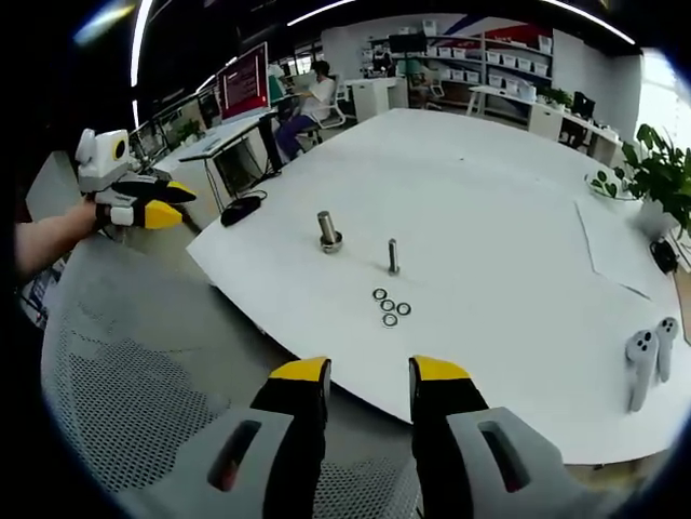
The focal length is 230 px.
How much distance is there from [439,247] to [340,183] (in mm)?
286

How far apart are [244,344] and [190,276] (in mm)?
245

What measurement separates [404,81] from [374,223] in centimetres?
404.6

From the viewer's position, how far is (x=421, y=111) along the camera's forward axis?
940 millimetres

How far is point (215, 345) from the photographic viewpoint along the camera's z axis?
275mm

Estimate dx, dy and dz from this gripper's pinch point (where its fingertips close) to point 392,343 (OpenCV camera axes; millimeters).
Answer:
(25, 42, 120)

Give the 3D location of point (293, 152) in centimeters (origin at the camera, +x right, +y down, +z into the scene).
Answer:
(-70.6, -110.8, 214.4)

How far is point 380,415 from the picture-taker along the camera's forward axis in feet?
0.637

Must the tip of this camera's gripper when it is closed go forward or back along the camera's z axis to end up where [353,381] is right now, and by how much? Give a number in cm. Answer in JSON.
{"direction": "forward", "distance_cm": 9.5}

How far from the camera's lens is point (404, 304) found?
27.7 cm

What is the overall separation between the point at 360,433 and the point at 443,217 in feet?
1.141

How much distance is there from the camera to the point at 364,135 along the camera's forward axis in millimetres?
732

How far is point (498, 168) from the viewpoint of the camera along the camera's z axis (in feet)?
1.595

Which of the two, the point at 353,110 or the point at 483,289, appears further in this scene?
the point at 353,110

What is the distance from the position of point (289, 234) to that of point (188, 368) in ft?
0.983

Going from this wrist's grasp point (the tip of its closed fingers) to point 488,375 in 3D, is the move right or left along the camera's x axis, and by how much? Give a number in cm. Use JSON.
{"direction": "right", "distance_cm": 13.0}

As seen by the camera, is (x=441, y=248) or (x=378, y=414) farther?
(x=441, y=248)

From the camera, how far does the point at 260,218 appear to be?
46.2 centimetres

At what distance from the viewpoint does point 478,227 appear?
0.351 m

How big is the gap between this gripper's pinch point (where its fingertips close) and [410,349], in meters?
0.129

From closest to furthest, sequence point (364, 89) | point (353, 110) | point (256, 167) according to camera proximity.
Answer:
point (256, 167) < point (364, 89) < point (353, 110)

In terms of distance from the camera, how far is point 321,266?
342 mm

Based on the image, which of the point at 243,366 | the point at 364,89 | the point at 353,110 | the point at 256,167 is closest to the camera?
the point at 243,366

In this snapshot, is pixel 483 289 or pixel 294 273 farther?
pixel 294 273

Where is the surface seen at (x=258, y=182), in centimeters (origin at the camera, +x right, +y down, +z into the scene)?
(-30.2, -22.7, 60.3)

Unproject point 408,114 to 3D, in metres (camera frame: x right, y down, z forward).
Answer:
(0.230, -0.691, 0.918)

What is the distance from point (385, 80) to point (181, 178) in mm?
3272
